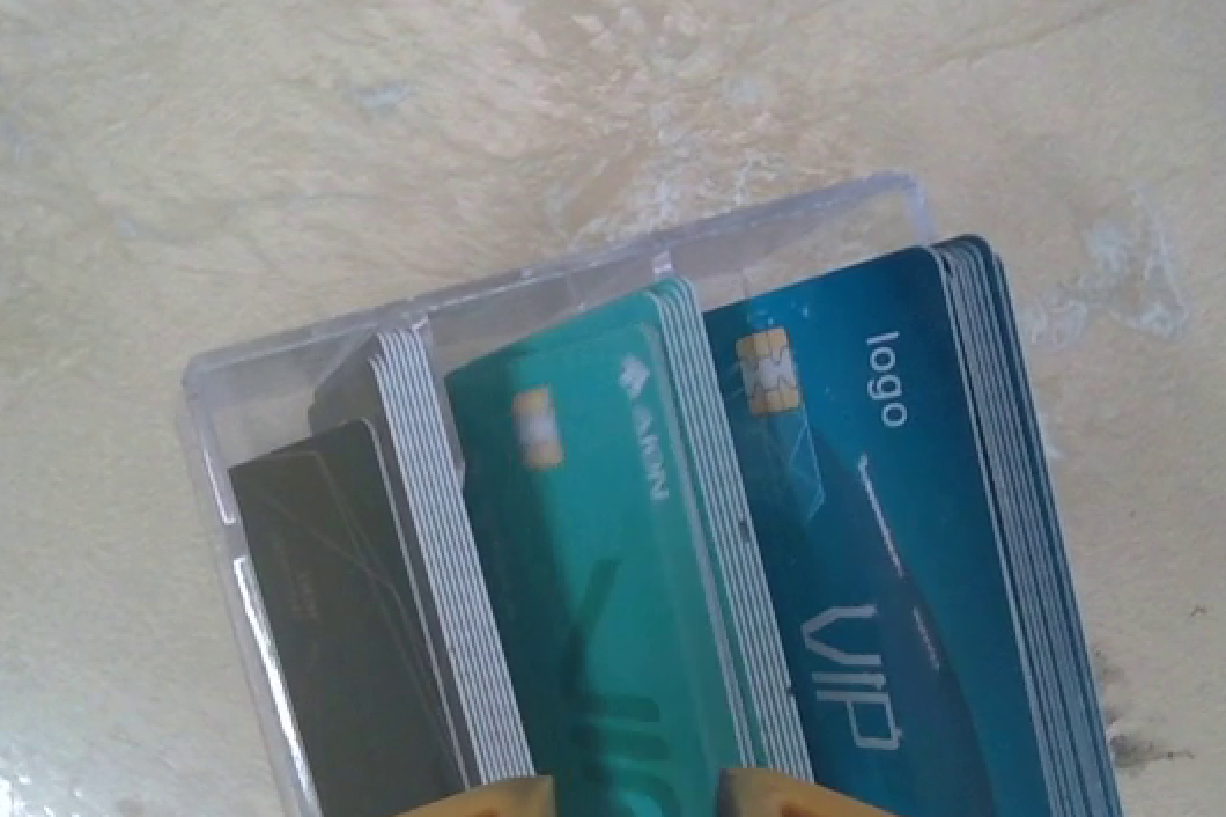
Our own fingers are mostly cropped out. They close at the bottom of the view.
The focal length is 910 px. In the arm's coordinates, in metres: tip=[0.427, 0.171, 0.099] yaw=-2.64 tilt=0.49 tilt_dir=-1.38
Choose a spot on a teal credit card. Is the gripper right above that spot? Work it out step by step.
Teal credit card: at (581, 480)
Going straight down, the gripper lands at: (603, 722)
Offset right in the image ≈ -0.004 m
Offset up in the image ≈ 0.035 m
Image right, in the arm's axes = (cos(yaw), sin(yaw)) = (cos(-2.64), sin(-2.64)) = (-0.877, -0.481)
Image up, in the arm's axes = (-sin(yaw), cos(yaw)) = (0.481, -0.877)
Move = offset right × image right + offset up × image up = -0.004 × (-0.877, -0.481) + 0.035 × (0.481, -0.877) = (0.020, -0.029) m
Goal = tip + move = (0.427, 0.171) + (0.020, -0.029) = (0.447, 0.142) m
Distance to move = √(0.020² + (-0.029)²) = 0.035 m
Lined up (within 0.02 m)? 0.035 ≥ 0.02, so no
